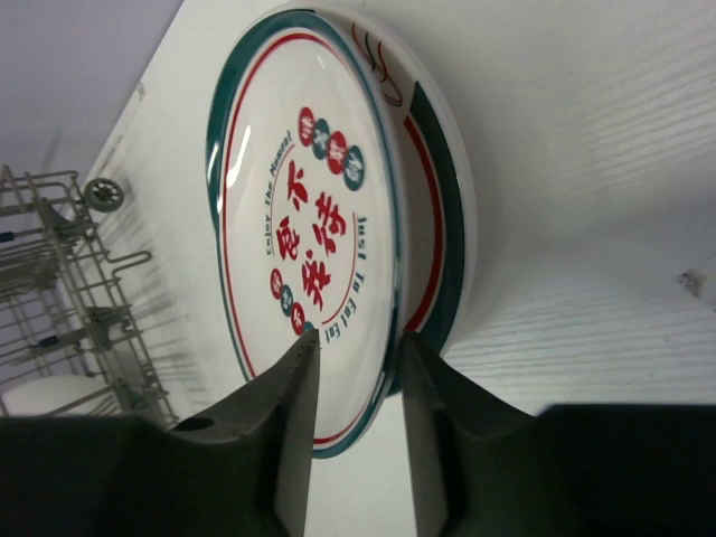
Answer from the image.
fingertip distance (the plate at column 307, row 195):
9.4 cm
